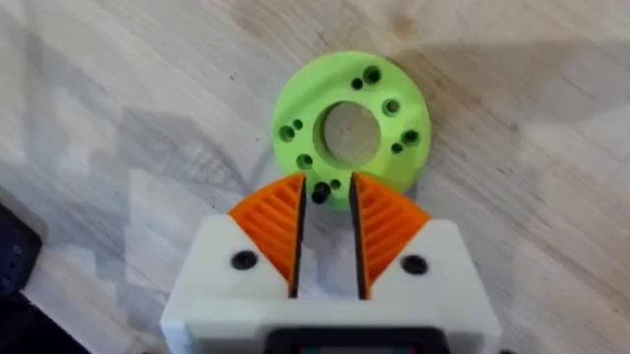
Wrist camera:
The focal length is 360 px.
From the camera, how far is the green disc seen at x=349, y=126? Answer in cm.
The camera sees the green disc seen at x=349, y=126 at a depth of 21.6 centimetres.
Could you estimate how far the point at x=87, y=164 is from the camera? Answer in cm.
In this image, the depth of the point at x=87, y=164 is roughly 27.2 centimetres.
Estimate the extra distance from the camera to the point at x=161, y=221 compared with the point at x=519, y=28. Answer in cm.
Measured from the camera, the point at x=161, y=221 sits behind the point at x=519, y=28 by 8.2 centimetres.
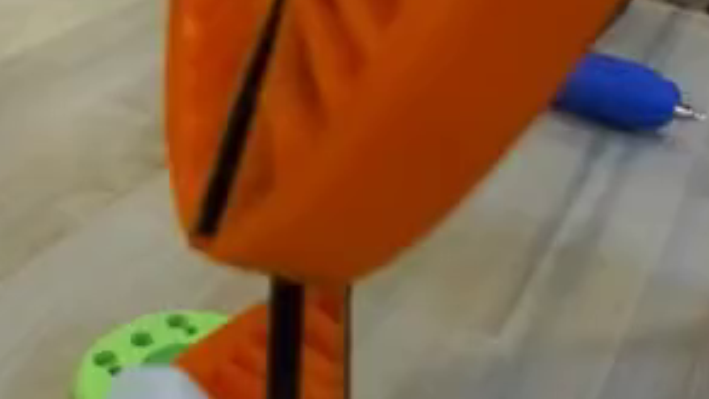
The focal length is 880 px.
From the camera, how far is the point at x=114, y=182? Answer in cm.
The camera sees the point at x=114, y=182 at a depth of 52.4 centimetres.
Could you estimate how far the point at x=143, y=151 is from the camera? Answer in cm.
In this image, the depth of the point at x=143, y=151 is roughly 56.0 centimetres.
